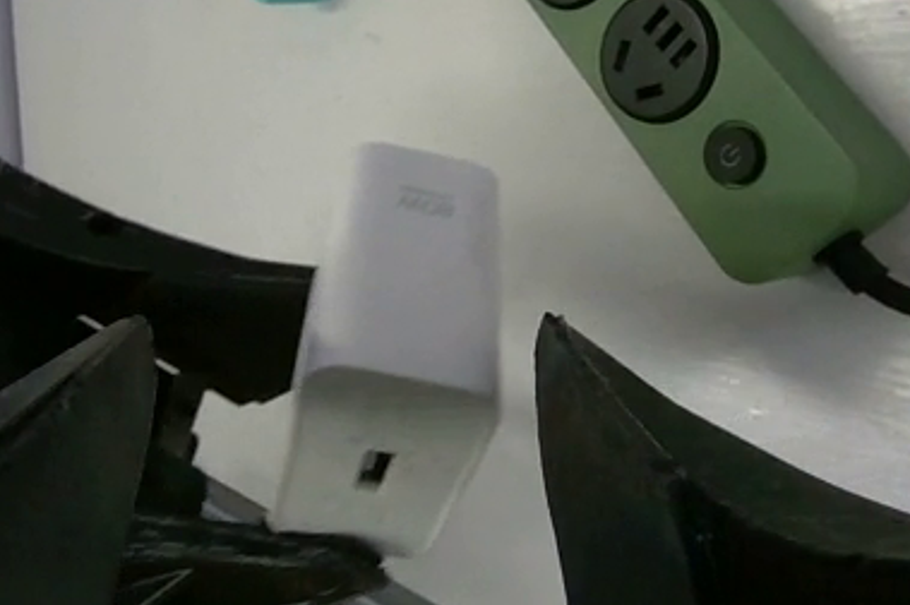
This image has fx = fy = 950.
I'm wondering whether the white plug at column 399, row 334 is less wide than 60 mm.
yes
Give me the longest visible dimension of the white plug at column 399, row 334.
72 mm
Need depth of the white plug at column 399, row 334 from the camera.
152 mm
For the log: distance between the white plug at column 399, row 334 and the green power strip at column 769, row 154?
132 mm
